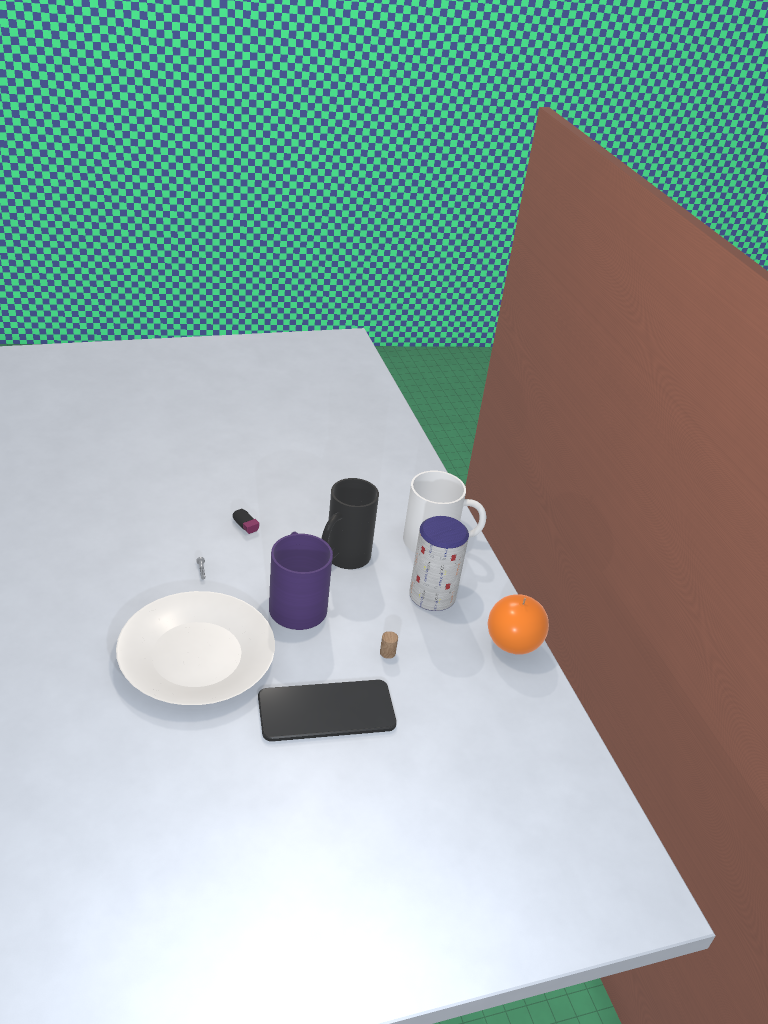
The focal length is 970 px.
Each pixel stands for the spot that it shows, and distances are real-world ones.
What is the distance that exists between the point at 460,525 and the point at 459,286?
261.5cm

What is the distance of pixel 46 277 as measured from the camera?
3.45 metres

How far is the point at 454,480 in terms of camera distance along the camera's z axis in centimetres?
142.7

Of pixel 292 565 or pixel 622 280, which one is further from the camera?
pixel 622 280

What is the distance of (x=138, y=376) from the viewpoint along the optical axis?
1.74m

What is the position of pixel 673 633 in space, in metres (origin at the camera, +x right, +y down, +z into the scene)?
(0.463, 0.194, 1.557)

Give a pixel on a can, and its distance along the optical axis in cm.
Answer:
[438,563], 128.4 cm

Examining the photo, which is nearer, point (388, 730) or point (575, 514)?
point (388, 730)

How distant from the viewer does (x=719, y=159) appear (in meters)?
3.61

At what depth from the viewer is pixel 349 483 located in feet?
4.51

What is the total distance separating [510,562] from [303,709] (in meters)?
1.04

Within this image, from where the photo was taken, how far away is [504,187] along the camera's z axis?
11.597 feet

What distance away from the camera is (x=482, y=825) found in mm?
1082

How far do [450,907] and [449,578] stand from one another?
1.441 feet

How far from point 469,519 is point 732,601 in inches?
15.84

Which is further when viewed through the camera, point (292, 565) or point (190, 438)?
point (190, 438)

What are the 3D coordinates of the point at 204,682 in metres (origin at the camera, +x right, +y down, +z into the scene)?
(-0.220, 0.209, 1.195)

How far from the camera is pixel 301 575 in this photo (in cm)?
122.8
